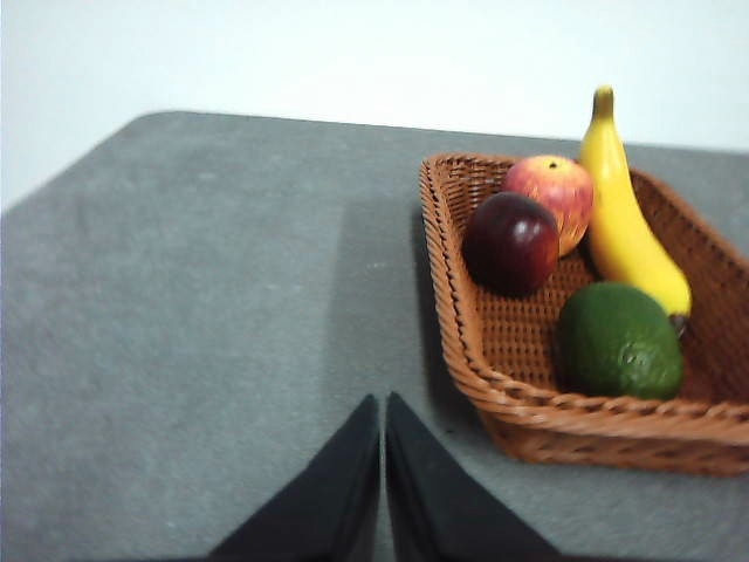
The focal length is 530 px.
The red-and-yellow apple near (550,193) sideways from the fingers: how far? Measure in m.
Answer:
About 0.113 meters right, I think.
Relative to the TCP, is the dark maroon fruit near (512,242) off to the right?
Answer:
Yep
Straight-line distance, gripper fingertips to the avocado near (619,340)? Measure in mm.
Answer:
170 millimeters from the fingertips.
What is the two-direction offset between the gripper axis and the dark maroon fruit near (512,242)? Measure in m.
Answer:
Shift 0.079 meters right and 0.022 meters down.
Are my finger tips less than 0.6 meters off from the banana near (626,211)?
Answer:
Yep
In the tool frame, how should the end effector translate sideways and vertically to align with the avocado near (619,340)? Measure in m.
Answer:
Go 0.111 meters right and 0.043 meters down.
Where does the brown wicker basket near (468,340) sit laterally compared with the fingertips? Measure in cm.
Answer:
Roughly 3.6 centimeters right.
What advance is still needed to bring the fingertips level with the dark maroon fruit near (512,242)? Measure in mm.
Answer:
Approximately 213 millimeters.
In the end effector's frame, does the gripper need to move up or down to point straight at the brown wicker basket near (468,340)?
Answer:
It's down.
